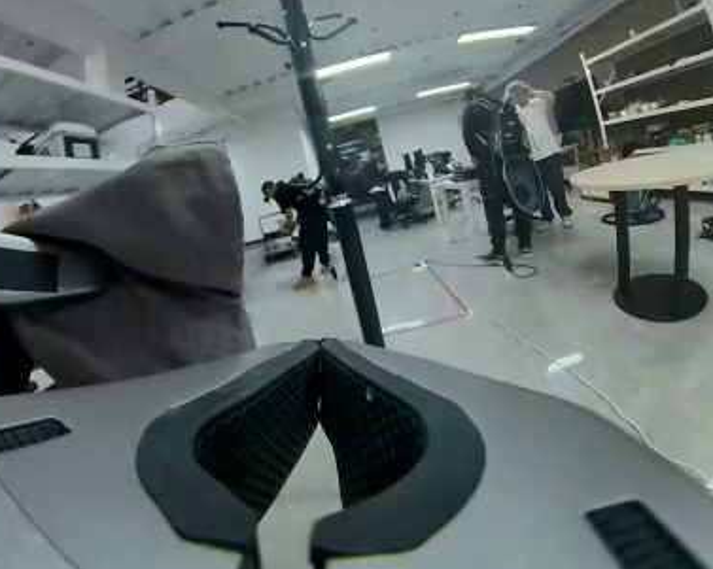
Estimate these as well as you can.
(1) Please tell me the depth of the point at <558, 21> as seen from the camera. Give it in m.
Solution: The depth of the point at <558, 21> is 2.717 m.
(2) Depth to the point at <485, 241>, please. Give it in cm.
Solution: From the lens, the point at <485, 241> is about 303.2 cm away.
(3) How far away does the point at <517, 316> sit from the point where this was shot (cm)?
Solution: The point at <517, 316> is at a depth of 167.5 cm.
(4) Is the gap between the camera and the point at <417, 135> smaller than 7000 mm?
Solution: Yes
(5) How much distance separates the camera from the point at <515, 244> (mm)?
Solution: The point at <515, 244> is at a depth of 2686 mm.
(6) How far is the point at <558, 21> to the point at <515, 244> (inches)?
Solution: The distance of the point at <558, 21> from the point at <515, 244> is about 149.1 in.
